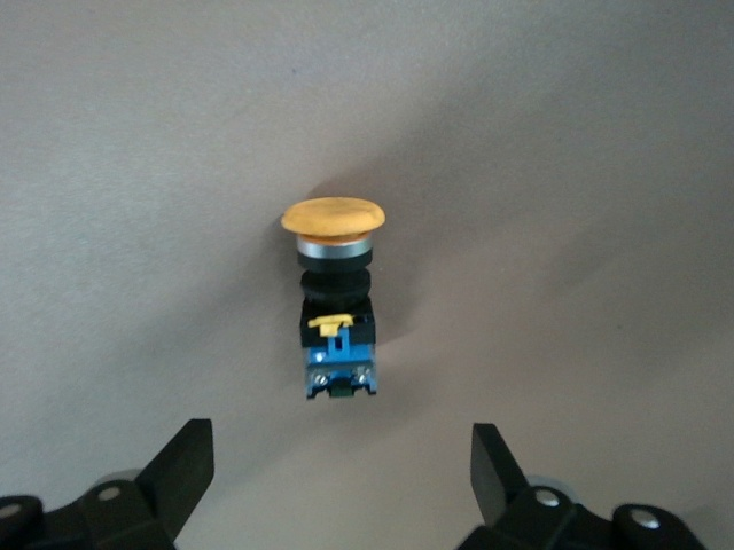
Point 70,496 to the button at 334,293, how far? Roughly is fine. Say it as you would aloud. twenty centimetres
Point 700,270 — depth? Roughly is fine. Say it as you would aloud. twenty-one centimetres
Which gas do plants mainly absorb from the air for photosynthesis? Carbon dioxide
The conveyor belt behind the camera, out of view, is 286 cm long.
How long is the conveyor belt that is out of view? 286 cm
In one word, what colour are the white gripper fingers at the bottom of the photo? Black
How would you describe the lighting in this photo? Dim, with soft shadows
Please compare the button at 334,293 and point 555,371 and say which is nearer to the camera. the button at 334,293
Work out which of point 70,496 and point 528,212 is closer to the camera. point 528,212
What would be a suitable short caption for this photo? A push button with a yellow-orange cap lies on a plain pale surface in front of two black gripper fingers.
